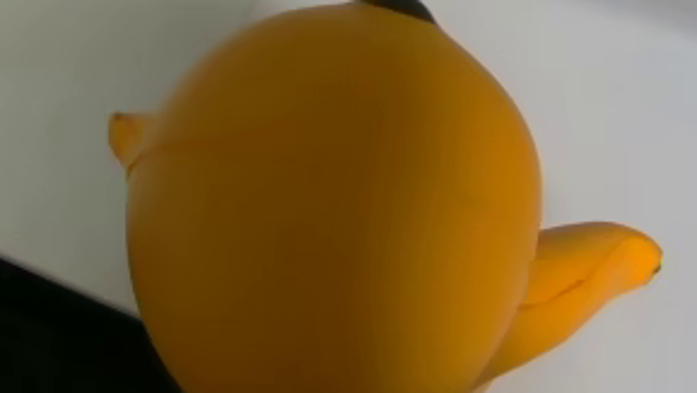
Operator: I'd like the distance from the camera to the spot at x=678, y=333. Give it in cm.
Robot: 20.5 cm
Operator: Looking at this photo, what's the depth of the spot at x=73, y=25 in cm?
Robot: 22.8 cm
Operator: Tell me how far into the scene the spot at x=174, y=61 sits, measured from the camera. Give it in cm.
Robot: 22.6 cm
Operator: please estimate depth for the spot at x=640, y=138
Give it in cm.
Robot: 22.4 cm
Operator: What's the camera depth reading for the spot at x=47, y=266 in cm?
Robot: 20.3 cm
Operator: Let me check the distance from the spot at x=640, y=172 to the spot at x=47, y=266. Give it in cm.
Robot: 16.2 cm
Operator: Checking: how far is the spot at x=592, y=365 from my camera right now in cm?
Robot: 20.1 cm
